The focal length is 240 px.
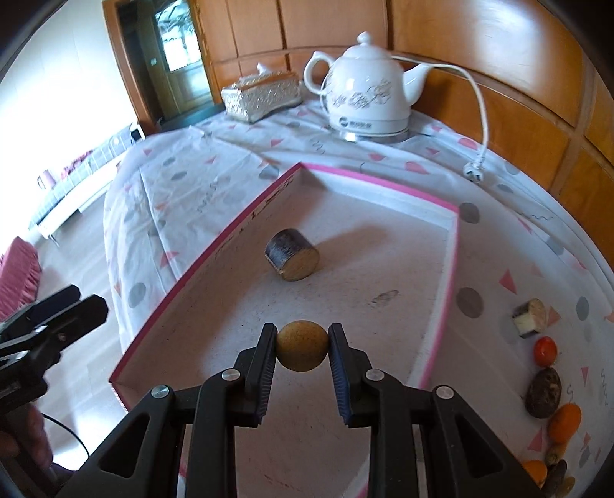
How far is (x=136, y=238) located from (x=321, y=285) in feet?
0.841

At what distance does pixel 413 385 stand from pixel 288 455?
9.1 cm

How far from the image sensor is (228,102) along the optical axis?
455 mm

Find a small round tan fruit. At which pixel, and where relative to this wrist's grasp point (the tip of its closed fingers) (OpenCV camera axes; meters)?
(302, 351), offset (0.000, 0.001, -0.028)

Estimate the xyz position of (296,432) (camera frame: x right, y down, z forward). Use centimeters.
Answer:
(-0.3, 10.7, 12.5)

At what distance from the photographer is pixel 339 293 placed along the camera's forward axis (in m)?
0.183

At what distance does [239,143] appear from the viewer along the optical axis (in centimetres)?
38.9

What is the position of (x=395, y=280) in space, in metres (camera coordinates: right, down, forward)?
(0.077, 0.011, 0.183)

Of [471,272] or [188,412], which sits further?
[471,272]

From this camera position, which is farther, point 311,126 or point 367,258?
point 311,126

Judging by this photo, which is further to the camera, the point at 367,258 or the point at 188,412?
the point at 367,258

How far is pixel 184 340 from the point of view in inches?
6.72

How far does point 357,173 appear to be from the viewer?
0.232 metres

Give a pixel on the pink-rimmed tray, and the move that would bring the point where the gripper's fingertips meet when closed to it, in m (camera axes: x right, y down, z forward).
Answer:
[447,264], offset (0.121, -0.039, 0.041)

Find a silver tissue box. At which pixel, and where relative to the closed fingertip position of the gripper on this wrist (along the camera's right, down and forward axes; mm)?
[261,96], offset (-91, -425, 299)

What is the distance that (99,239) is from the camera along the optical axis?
13.93 inches

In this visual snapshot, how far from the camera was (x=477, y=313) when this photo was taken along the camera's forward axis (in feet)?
0.514

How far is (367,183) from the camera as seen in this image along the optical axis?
0.231 meters

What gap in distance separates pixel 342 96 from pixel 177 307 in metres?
0.362

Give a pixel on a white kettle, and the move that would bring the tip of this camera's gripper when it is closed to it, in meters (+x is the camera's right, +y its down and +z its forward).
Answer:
[368, 96], offset (0.099, -0.290, 0.144)

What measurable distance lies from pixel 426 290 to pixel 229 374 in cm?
16.2
